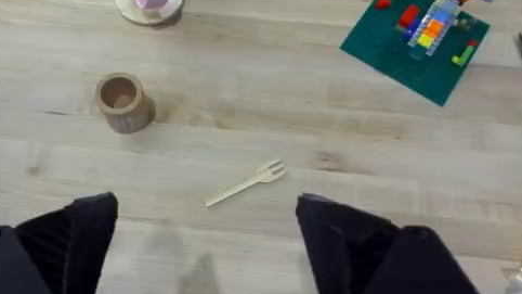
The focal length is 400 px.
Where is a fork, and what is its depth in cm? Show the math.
Location: (271, 170)
Opposite edges: (204, 204), (284, 164)
Size in the image = sqrt((284 - 204)^2 + (204 - 164)^2) = 89 px
Real size: about 11.4 cm
Distance = focal length * real size / size in the image = 400 * 11.4 / 89 = 51.2 cm
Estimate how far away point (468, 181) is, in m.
0.50
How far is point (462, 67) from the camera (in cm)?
55.2
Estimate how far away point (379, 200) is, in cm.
49.4
